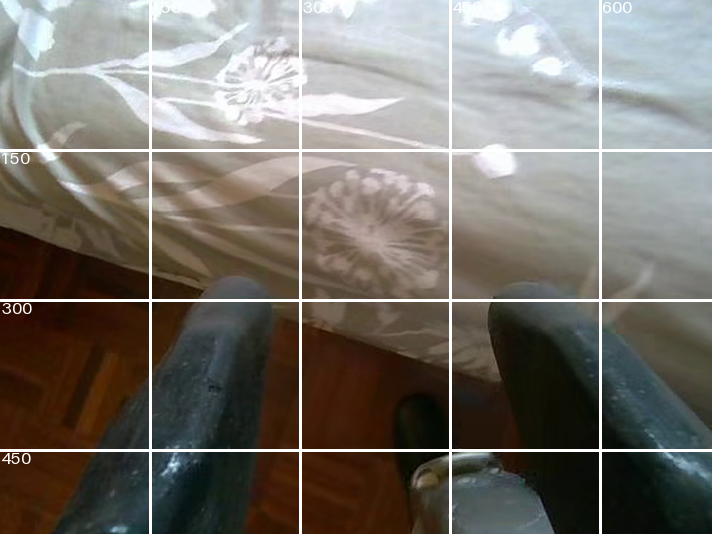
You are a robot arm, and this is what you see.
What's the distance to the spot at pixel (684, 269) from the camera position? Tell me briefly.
24.4 cm, roughly.
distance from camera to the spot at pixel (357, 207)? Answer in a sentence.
I'd say 27.4 cm.
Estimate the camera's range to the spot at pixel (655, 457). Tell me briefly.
Close to 5.6 cm.
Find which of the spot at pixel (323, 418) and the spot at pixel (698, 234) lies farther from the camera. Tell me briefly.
Farther: the spot at pixel (323, 418)
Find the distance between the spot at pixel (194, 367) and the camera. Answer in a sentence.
It's about 6.4 cm away.
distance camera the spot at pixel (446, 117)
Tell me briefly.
Roughly 26.8 cm from the viewpoint.
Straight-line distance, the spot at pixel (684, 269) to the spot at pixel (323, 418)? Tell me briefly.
Looks like 53.9 cm.
